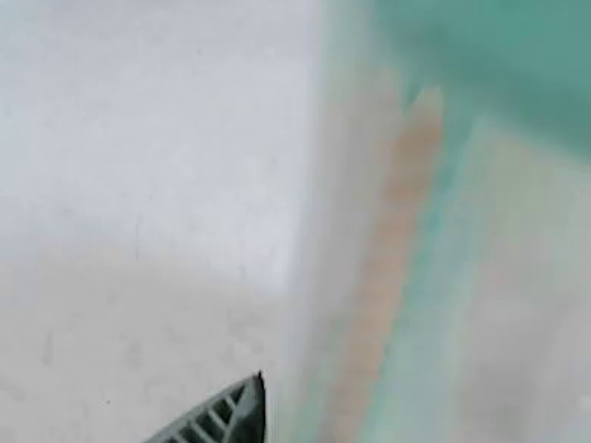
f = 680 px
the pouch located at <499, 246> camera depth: 0.212 metres.
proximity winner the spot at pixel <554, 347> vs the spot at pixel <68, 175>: The spot at pixel <554, 347>.
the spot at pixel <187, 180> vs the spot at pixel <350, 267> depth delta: 0.041 metres.
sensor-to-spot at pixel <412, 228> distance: 0.212 metres.
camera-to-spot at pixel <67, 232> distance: 0.232 metres.
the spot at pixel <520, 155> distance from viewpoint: 0.228 metres.
